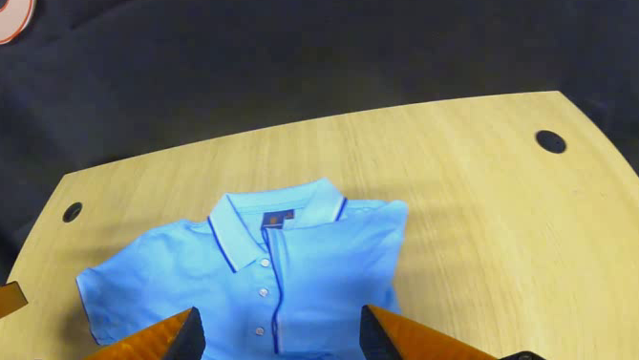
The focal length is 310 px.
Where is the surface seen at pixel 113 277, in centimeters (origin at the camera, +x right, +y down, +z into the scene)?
(-26.4, 14.6, 31.6)

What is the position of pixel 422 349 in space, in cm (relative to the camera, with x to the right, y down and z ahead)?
(4.3, 7.3, 9.8)

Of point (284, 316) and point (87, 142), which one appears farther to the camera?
point (87, 142)

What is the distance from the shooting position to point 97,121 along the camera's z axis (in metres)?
0.442

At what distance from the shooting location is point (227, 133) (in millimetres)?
506

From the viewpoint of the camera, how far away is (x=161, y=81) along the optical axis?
0.390 metres

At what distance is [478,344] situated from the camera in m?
0.210

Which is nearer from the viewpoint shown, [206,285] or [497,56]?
[206,285]

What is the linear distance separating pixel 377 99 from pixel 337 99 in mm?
63

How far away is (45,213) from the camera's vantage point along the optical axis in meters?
0.476

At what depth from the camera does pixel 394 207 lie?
0.321 meters

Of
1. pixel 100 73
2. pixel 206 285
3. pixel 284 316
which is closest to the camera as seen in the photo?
pixel 284 316

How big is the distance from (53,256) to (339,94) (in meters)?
0.582

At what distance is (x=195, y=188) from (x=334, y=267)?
26.2 cm

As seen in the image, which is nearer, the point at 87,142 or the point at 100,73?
the point at 100,73

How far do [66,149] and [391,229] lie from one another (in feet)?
2.084

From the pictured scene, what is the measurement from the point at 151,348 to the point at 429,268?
25.8cm

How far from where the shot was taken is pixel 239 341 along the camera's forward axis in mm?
248

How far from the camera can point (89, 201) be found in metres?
0.468

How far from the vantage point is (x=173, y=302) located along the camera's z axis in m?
0.286

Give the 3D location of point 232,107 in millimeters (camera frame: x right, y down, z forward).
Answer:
(-133, -130, 456)

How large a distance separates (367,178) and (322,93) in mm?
164

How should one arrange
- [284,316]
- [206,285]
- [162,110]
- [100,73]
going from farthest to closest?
[162,110] → [100,73] → [206,285] → [284,316]
